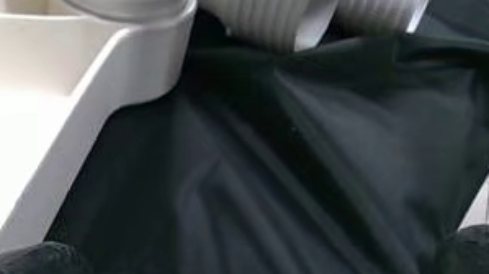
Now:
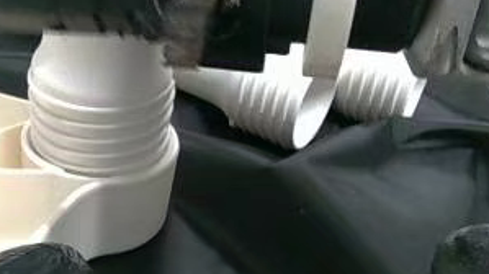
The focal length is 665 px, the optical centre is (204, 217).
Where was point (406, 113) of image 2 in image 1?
[409, 27]
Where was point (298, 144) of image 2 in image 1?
[298, 50]
